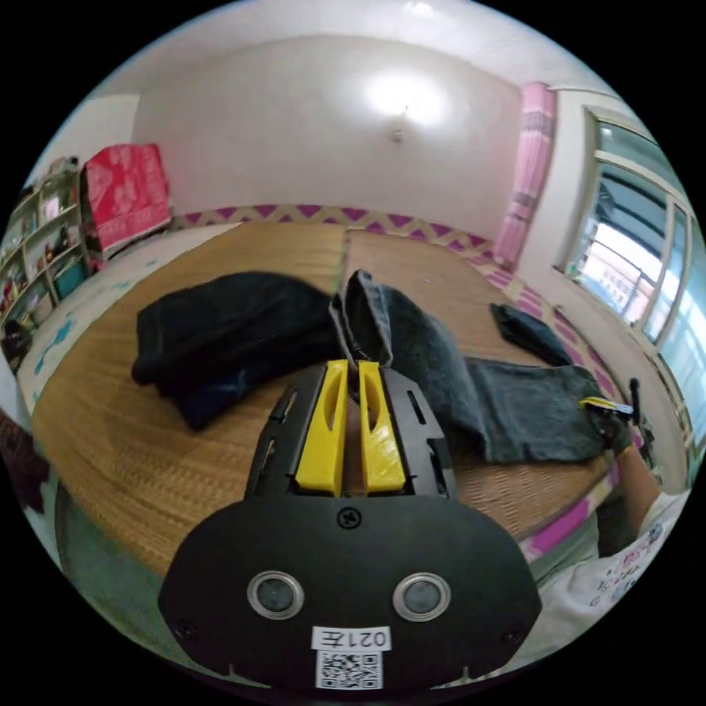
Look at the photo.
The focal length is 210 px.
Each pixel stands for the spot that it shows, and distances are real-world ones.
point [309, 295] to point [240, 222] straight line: 1805mm
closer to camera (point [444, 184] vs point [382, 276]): point [382, 276]
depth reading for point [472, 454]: 287mm
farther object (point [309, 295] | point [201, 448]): point [309, 295]
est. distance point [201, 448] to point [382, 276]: 747mm
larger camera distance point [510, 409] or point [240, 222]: point [240, 222]
